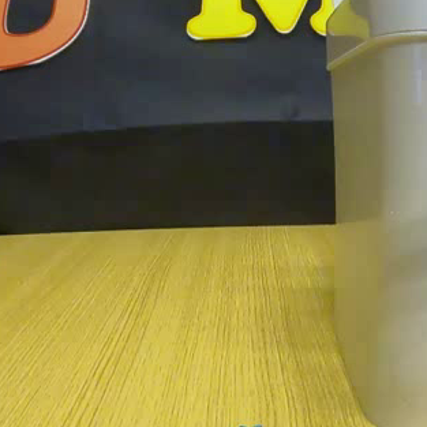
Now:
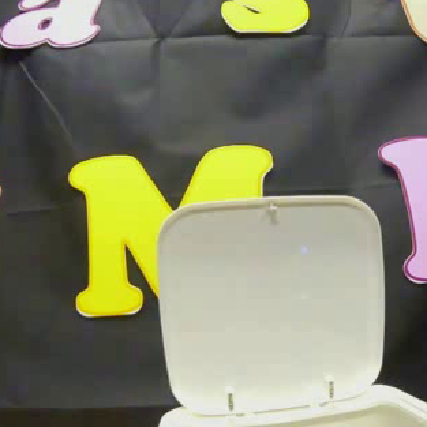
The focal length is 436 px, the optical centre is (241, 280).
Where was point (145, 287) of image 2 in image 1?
[259, 14]
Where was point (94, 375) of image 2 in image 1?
[204, 92]
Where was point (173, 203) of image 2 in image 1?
out of view
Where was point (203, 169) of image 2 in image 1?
out of view
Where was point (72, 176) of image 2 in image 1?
out of view
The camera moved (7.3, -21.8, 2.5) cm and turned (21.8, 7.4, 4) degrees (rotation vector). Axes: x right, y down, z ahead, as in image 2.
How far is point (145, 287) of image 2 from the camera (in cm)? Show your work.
In image 1: (259, 14)
Lens distortion: too large to triangulate
Depth by eye ≈ 65.6 cm
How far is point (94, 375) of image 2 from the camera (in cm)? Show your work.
In image 1: (204, 92)
Lens distortion: too large to triangulate
Depth by eye ≈ 62.0 cm
